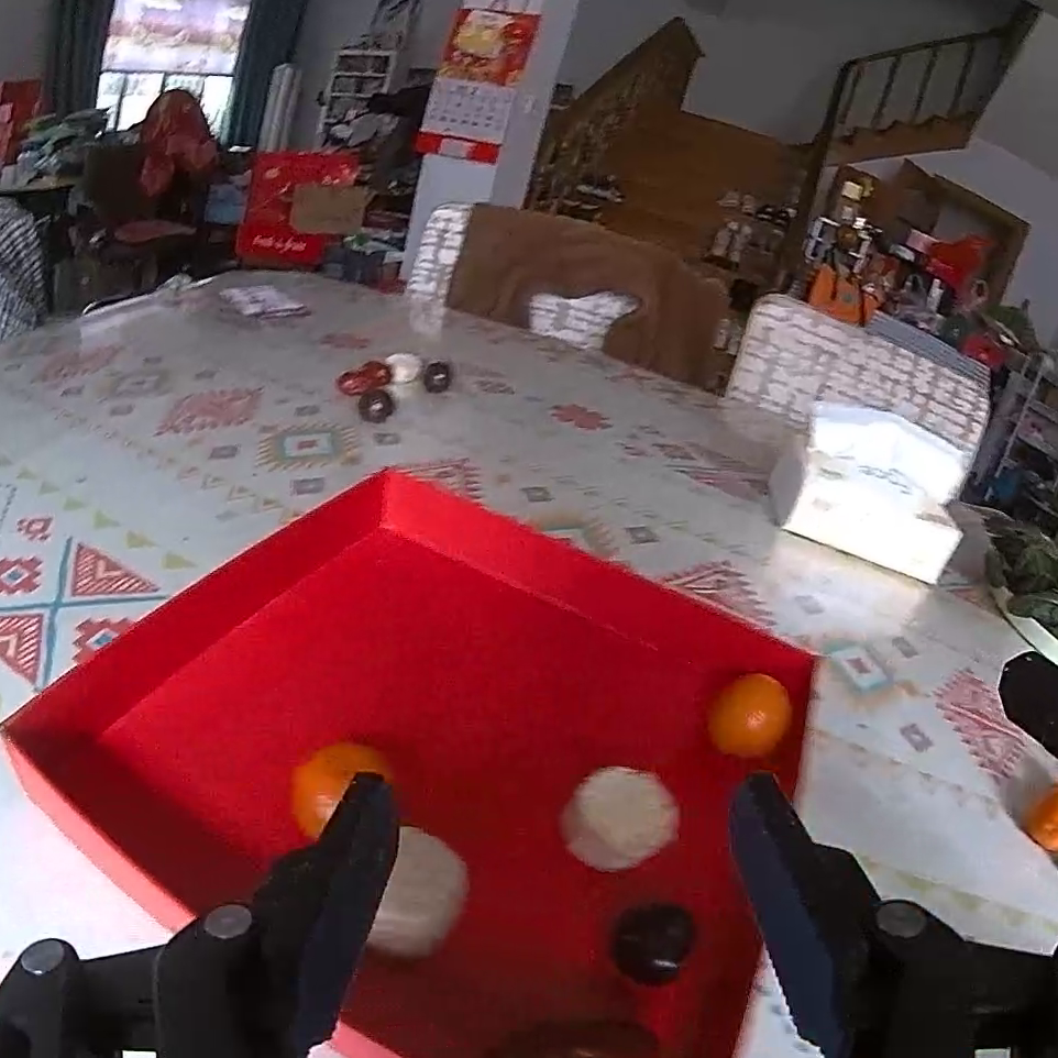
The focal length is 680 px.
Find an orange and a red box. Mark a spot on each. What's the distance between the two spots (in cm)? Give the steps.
Orange: at (749, 714), depth ≈ 26.0 cm
Red box: at (267, 238), depth ≈ 225.5 cm
Gap in the image plane ≈ 200.8 cm
Depth gap = 225.5 − 26.0 = 199.5 cm
Distance = √(gap in the image plane² + depth gap²) = √(200.8² + 199.5²) = 283.1 cm
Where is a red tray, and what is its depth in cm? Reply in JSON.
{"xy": [407, 619], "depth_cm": 29.5}
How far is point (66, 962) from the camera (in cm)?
6.4
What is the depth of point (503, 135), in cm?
207.0
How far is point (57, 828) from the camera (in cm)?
16.8
